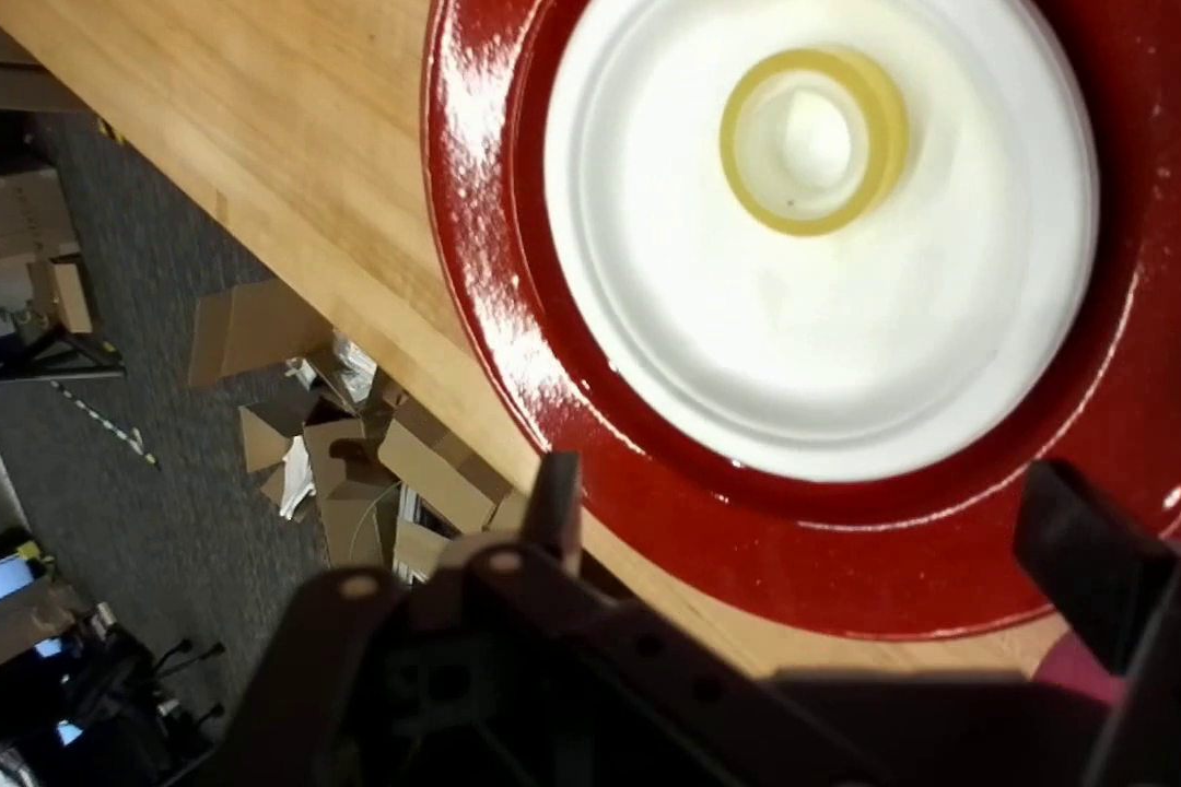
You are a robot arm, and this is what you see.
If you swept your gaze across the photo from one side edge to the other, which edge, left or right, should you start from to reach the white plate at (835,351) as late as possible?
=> left
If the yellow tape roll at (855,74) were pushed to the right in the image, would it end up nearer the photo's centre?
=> no
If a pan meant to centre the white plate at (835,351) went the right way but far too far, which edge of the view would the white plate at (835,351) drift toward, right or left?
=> left
